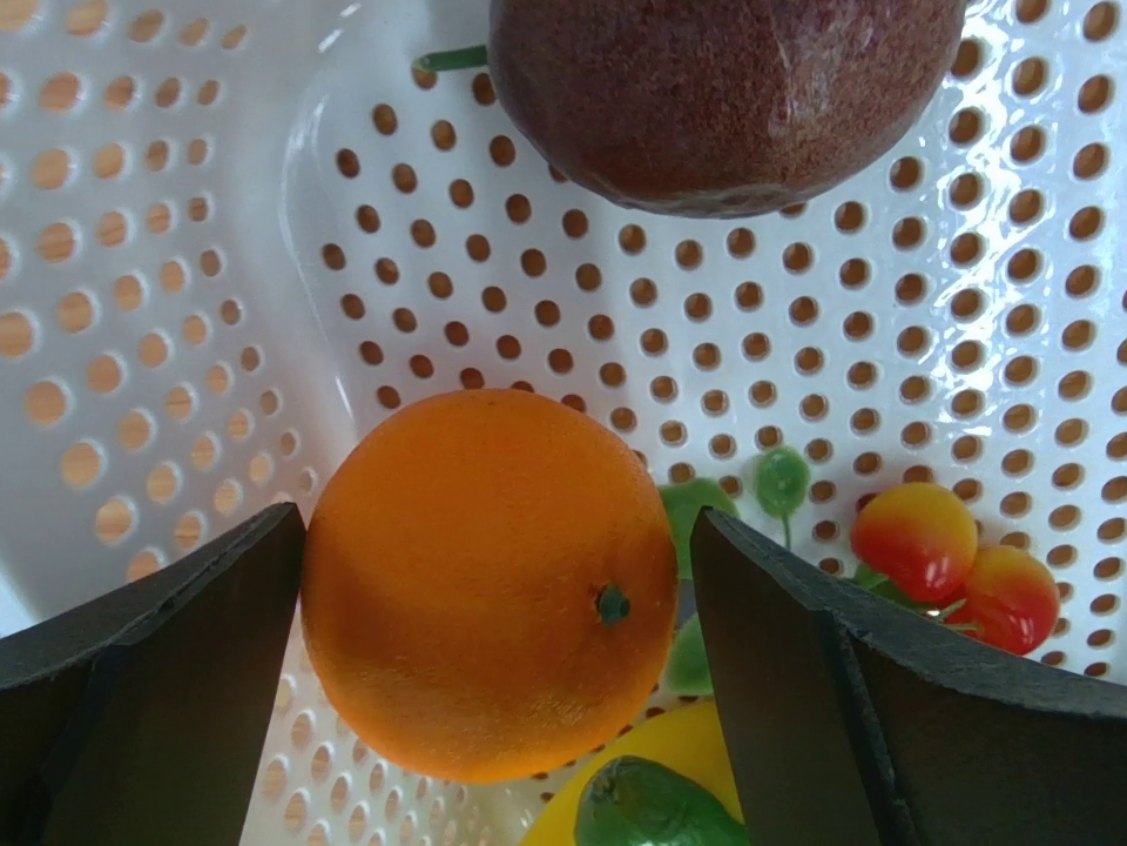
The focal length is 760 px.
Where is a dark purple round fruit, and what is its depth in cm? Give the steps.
Position in the image: (708, 107)
Endpoints: (505, 108), (923, 108)
Apparent size = 923 - 505 = 418 px
Real size ~ 5.8 cm
Depth = focal length * real size / apparent size = 760 * 5.8 / 418 = 10.5 cm
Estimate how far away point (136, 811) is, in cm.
8.1
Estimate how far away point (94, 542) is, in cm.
12.3
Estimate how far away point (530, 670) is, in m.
0.12
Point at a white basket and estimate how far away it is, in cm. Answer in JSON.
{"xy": [155, 236], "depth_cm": 13.7}
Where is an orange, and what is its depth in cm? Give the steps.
Position in the image: (488, 597)
Endpoints: (488, 390), (488, 780)
Apparent size = 780 - 390 = 390 px
Real size ~ 6.7 cm
Depth = focal length * real size / apparent size = 760 * 6.7 / 390 = 13.1 cm
